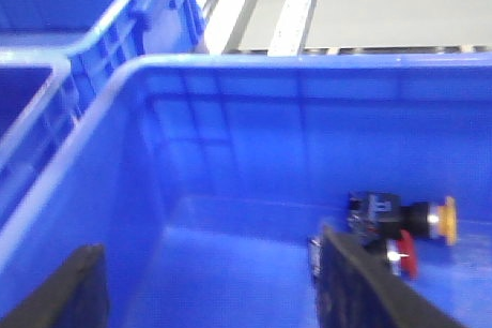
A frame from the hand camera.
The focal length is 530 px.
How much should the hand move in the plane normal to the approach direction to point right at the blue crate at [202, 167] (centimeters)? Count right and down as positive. (-0.4, 13.1)
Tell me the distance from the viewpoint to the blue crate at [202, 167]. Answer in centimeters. 49.0
